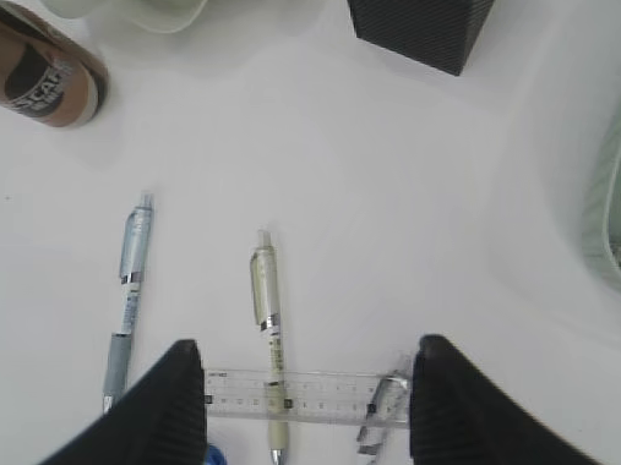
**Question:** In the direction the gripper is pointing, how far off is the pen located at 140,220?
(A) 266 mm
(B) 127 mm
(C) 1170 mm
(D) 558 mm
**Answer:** A

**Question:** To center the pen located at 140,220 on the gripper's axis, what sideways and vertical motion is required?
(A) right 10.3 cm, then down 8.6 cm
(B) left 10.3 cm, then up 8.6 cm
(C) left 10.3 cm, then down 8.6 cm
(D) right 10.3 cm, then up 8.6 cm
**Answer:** C

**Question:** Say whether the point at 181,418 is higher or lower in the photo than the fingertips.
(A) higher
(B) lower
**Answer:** B

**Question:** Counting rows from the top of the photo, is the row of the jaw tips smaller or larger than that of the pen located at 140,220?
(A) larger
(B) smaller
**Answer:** A

